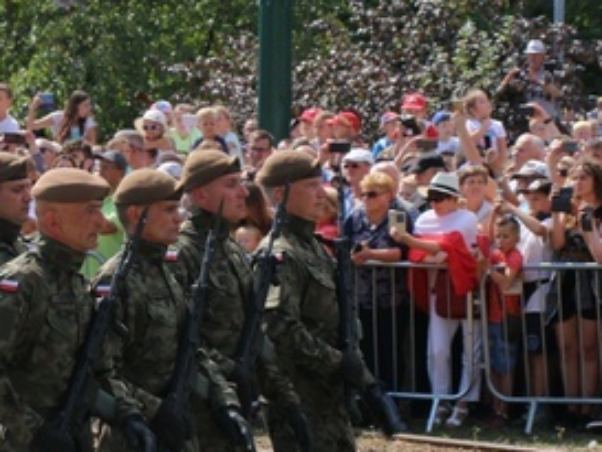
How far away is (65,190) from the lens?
592 inches

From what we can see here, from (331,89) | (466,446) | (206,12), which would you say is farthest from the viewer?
(206,12)

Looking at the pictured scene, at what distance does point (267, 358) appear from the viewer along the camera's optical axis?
1703 centimetres

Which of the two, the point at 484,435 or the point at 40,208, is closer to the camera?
the point at 40,208

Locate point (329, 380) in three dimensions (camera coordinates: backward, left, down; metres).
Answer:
(-17.36, -0.11, 0.58)

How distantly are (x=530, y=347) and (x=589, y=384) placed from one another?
43cm

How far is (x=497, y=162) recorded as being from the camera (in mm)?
30773

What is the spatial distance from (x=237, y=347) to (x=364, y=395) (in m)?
0.74

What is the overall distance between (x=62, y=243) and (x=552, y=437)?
13492 millimetres

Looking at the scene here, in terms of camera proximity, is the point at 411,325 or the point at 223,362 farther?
the point at 411,325

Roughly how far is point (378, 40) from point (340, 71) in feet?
9.39

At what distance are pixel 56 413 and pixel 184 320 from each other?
1.12 metres

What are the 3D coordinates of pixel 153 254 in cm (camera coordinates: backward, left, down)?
(-1576, 50, 10)

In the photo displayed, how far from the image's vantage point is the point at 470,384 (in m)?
28.7

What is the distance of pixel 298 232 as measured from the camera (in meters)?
17.6

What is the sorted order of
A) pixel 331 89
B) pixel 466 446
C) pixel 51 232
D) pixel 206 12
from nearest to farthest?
pixel 51 232 < pixel 466 446 < pixel 331 89 < pixel 206 12

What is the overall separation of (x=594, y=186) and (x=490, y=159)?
2.85m

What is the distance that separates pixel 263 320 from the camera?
17.1 metres

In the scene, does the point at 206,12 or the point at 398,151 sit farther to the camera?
the point at 206,12

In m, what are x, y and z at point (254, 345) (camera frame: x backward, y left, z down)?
(-16.72, 0.17, 0.43)

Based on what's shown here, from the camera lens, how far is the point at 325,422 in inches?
687

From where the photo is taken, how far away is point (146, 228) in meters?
15.4

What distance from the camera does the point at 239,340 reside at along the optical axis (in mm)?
16701
